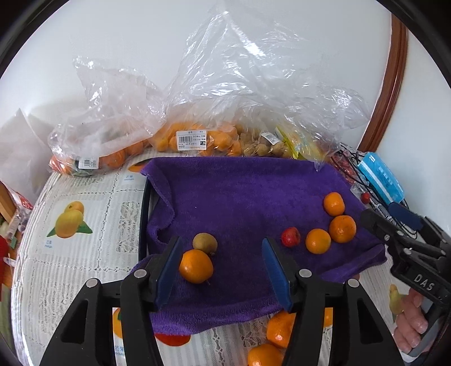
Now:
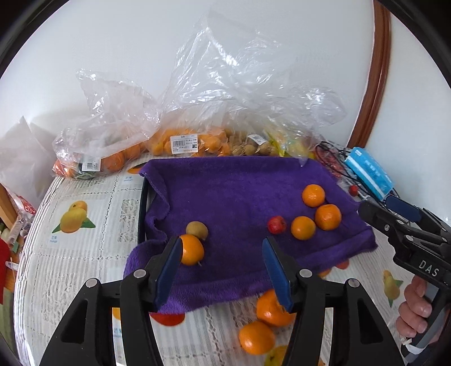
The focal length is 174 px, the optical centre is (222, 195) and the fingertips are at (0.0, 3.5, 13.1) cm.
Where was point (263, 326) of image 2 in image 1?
[272, 348]
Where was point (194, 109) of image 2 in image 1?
[205, 103]
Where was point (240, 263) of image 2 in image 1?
[252, 282]
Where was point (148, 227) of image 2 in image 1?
[150, 239]
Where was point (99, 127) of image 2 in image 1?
[96, 122]
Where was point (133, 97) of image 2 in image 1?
[136, 87]
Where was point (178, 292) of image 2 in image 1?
[185, 318]
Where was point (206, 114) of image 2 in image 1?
[217, 108]
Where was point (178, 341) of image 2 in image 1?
[182, 360]
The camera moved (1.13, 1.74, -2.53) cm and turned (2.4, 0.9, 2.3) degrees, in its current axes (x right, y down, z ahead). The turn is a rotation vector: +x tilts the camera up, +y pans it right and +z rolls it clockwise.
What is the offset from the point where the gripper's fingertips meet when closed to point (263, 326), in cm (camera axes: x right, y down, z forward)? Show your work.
Match in image 1: (272, 348)
Lens distortion: too large to triangulate
Depth by eye: about 12.0 cm
Right of the camera: about 3.7 cm
Down from the camera: about 11.9 cm
From the fingertips = (right, down, depth) - fingertips = (3.7, 11.9, 12.0) - (0.0, 3.5, 13.1) = (3.7, 8.4, -1.1) cm
Would closing now pinch that exact spot? no
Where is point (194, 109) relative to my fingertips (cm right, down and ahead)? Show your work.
Match in image 1: (205, 103)
Lens distortion: too large to triangulate
Depth by eye: about 26.7 cm
Right of the camera: about -4.8 cm
Down from the camera: about -14.5 cm
From the fingertips = (right, down, depth) - fingertips = (-4.8, -14.5, 26.7) - (0.0, 3.5, 13.1) = (-4.8, -18.0, 13.6) cm
Would closing now pinch that exact spot? no
